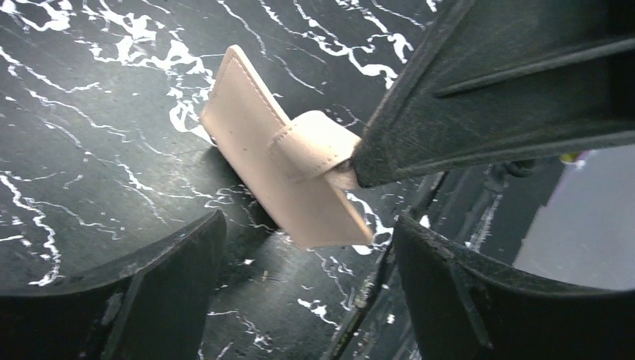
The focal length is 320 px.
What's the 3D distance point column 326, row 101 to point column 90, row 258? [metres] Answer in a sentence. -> The direct distance between point column 326, row 101 and point column 90, row 258 works out to 0.220 metres.
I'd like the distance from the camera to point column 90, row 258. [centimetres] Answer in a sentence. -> Seen from the camera, point column 90, row 258 lies at a depth of 22.2 centimetres.
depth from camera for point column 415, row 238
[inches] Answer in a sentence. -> From where the picture was taken, point column 415, row 238 is about 4.9 inches away.
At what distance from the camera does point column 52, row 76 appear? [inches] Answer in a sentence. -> From the viewpoint of this photo, point column 52, row 76 is 8.9 inches away.
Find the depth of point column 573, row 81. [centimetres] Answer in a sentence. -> The range from the camera to point column 573, row 81 is 8.6 centimetres.
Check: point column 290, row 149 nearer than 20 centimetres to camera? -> Yes
